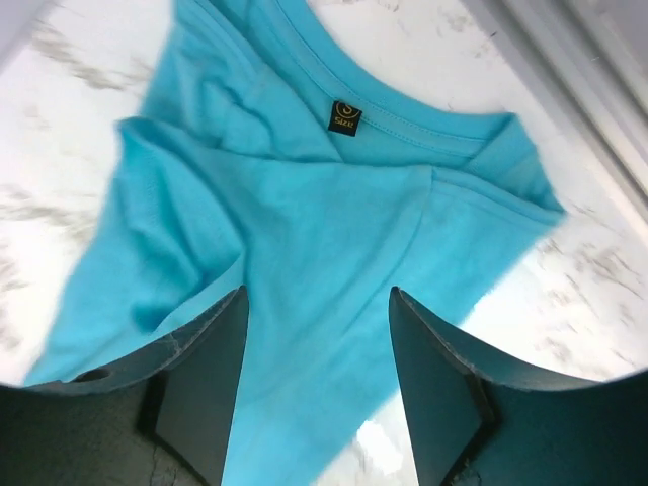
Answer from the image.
- In this image, should the gripper shift left or right to widen the gap between itself and the small black label?
- Left.
- To keep away from the cloth at (x=235, y=189), should the gripper head left or head right?
- Right.
